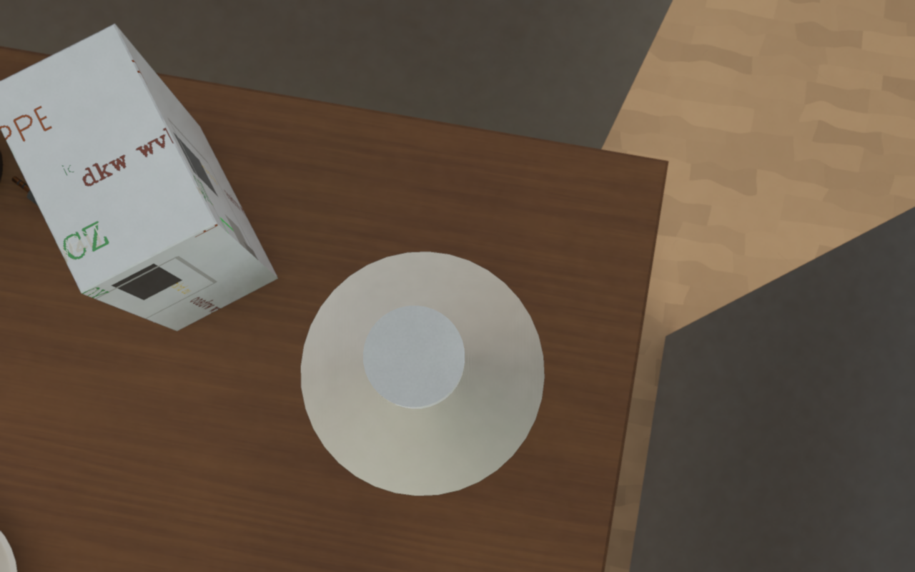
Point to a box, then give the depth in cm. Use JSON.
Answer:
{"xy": [129, 184], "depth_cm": 49.6}

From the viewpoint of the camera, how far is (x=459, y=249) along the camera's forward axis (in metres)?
0.663

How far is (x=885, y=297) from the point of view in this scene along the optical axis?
73.6 centimetres

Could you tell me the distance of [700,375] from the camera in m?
1.291

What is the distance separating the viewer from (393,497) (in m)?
0.644

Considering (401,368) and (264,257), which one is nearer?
(401,368)

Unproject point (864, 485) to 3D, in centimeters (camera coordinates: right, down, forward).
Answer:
(24.9, 12.2, 71.4)

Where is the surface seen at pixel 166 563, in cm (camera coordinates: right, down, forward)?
(-15.9, 15.2, 64.0)

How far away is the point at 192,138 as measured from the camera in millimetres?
588

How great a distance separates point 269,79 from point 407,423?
97.1 cm

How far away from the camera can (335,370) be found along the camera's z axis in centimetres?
39.2

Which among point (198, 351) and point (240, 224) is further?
point (198, 351)

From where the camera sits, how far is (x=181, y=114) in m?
0.595

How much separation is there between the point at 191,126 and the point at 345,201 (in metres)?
0.099

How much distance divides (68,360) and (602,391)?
0.984 ft

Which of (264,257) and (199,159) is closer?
(199,159)

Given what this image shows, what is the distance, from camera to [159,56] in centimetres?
127.1

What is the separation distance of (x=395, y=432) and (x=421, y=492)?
43 millimetres
